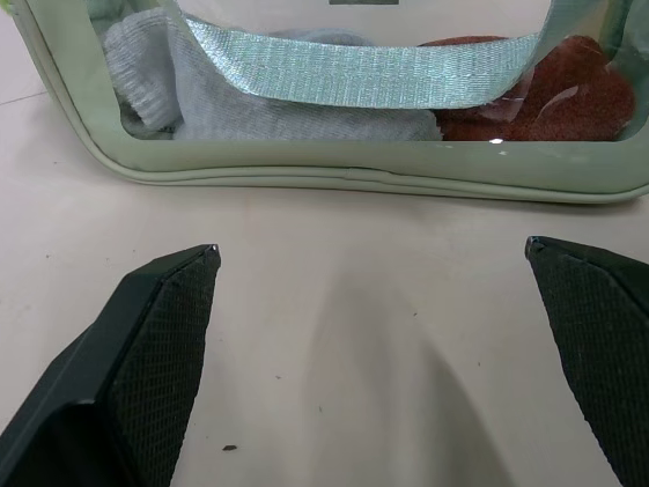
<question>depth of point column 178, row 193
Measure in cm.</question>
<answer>20.8</answer>
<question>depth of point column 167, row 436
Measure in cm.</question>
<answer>7.1</answer>
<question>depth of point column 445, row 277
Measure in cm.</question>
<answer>16.0</answer>
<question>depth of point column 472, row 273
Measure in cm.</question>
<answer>16.1</answer>
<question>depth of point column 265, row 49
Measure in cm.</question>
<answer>15.8</answer>
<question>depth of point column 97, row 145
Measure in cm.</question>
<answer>19.4</answer>
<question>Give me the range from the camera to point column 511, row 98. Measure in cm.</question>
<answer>16.7</answer>
